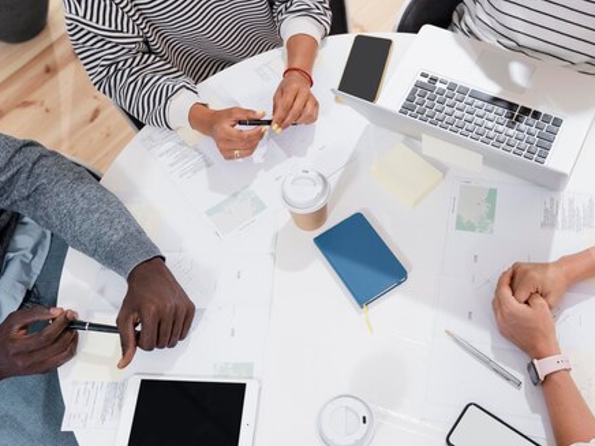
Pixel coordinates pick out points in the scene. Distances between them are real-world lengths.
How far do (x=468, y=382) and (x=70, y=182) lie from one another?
813 millimetres

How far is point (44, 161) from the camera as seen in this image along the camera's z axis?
129 centimetres

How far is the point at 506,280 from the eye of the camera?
3.46 feet

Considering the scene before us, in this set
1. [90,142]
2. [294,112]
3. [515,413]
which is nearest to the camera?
[515,413]

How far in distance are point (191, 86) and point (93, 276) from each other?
43 cm

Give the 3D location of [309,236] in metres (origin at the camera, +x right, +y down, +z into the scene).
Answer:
(0.02, 0.02, 1.19)

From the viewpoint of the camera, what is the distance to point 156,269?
1.15 m

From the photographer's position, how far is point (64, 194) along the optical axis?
126 centimetres

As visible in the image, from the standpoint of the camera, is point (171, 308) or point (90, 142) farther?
point (90, 142)

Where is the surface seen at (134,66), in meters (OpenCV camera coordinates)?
(-0.34, -0.33, 1.41)

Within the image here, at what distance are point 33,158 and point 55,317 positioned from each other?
334 mm

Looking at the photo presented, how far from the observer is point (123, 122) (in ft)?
7.60

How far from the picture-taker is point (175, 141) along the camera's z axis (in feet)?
4.38

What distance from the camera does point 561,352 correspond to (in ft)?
3.34

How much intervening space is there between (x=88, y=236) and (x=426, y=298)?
2.01ft

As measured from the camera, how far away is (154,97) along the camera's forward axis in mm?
1334

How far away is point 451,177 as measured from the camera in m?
1.20

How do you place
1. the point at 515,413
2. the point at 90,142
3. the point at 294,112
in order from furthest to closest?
the point at 90,142
the point at 294,112
the point at 515,413

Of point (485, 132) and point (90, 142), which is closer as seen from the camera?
point (485, 132)

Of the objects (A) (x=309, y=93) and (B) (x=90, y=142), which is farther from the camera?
(B) (x=90, y=142)

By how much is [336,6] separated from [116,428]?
107cm

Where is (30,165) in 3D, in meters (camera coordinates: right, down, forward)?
(-0.50, -0.11, 1.28)

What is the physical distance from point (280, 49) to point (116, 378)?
74 centimetres
